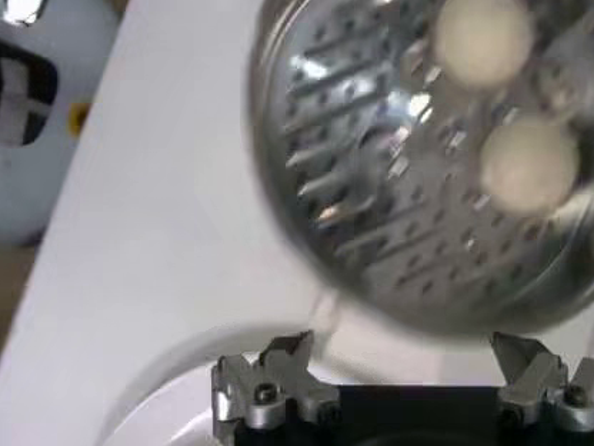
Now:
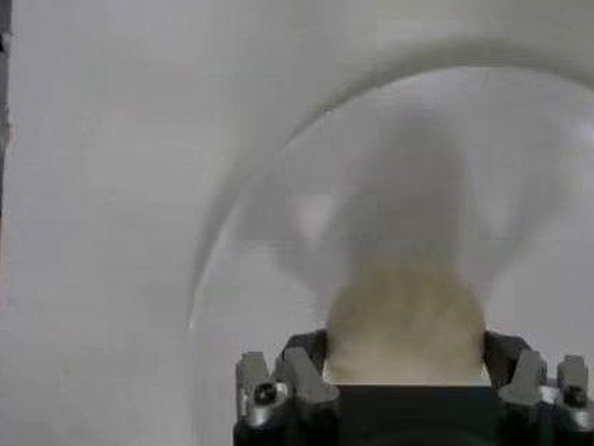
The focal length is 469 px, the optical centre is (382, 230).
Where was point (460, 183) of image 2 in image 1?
hidden
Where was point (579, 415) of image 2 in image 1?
on the gripper
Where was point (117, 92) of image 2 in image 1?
[82, 321]
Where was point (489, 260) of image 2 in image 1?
out of view
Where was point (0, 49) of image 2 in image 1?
out of view
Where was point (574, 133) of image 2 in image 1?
hidden
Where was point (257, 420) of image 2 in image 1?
on the gripper
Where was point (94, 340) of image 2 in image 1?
out of view
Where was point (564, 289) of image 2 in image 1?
out of view
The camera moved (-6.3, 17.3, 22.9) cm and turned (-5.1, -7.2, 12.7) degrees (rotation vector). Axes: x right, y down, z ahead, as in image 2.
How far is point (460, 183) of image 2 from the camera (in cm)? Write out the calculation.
Match in image 1: hidden, so can't triangulate
Depth by eye ≈ 26.2 cm
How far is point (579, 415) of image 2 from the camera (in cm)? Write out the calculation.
Match in image 1: it moves with the camera, so can't triangulate
Depth by eye ≈ 14.8 cm
